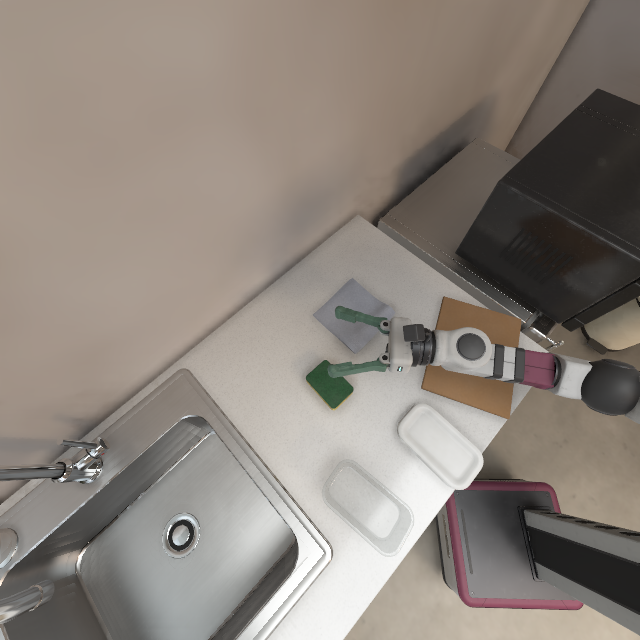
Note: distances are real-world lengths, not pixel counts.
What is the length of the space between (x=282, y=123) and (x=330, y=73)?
0.12 m

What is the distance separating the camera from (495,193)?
2.232ft

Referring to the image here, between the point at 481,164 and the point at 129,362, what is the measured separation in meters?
1.22

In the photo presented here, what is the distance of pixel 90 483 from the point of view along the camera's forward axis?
624 mm

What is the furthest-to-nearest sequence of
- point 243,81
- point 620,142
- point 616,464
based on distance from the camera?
1. point 616,464
2. point 620,142
3. point 243,81

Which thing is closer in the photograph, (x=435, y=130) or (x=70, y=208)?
(x=70, y=208)

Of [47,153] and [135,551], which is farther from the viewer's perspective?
[135,551]

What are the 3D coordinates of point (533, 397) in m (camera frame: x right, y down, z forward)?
(1.088, 0.395, 1.549)

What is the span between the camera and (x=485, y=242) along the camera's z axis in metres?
0.79

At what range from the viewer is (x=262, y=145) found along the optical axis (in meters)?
0.50

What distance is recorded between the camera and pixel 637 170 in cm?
65.7

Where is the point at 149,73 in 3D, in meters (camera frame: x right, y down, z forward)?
(-0.188, -0.272, 0.335)

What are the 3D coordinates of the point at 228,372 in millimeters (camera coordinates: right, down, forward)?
(-215, 123, 715)

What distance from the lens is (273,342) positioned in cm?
74.3

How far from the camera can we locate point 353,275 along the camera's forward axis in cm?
81.5

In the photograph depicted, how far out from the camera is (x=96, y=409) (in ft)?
2.11

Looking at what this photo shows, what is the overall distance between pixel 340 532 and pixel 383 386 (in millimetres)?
296

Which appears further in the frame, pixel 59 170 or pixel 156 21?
pixel 59 170

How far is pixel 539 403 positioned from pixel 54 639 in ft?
6.19

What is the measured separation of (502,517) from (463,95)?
1.45 metres

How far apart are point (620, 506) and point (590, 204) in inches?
59.12

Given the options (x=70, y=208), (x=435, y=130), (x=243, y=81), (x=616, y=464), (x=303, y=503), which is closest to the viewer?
(x=70, y=208)

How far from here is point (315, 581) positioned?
0.55 meters
